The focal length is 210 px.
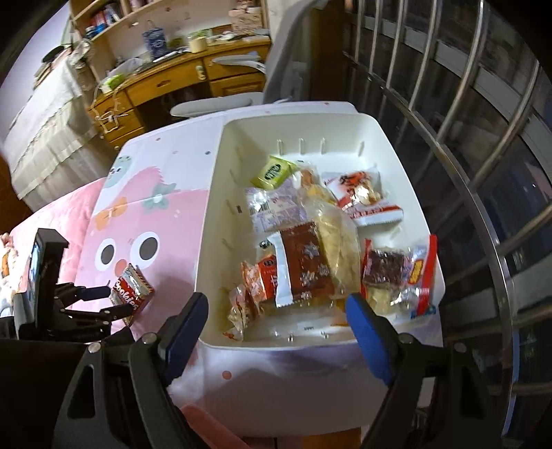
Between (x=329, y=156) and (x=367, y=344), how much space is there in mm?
345

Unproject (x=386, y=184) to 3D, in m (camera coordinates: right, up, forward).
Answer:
(0.163, 0.080, 0.279)

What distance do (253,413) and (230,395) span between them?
0.038 metres

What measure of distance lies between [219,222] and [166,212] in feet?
0.508

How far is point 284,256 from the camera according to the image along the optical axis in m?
0.195

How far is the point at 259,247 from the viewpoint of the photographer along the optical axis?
25.5 centimetres

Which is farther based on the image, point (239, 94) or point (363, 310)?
point (239, 94)

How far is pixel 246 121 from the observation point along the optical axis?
30.1 cm

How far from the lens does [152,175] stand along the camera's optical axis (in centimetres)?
38.9

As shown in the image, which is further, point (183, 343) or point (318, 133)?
point (318, 133)

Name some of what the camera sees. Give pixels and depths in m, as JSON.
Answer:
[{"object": "white box", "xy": [379, 151], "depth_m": 0.282}, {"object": "green packet", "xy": [274, 172], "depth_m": 0.329}, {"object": "brown bar", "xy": [305, 257], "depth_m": 0.195}]

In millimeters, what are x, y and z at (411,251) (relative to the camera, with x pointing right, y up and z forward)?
(146, -15, 197)

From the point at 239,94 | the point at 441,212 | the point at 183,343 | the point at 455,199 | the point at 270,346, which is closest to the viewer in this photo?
the point at 183,343

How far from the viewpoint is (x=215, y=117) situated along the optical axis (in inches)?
18.20

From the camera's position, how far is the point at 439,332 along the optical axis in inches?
8.40

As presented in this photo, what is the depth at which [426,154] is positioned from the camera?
1.121 feet

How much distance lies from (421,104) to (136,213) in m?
0.638

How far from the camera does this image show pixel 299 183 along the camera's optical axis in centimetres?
32.6
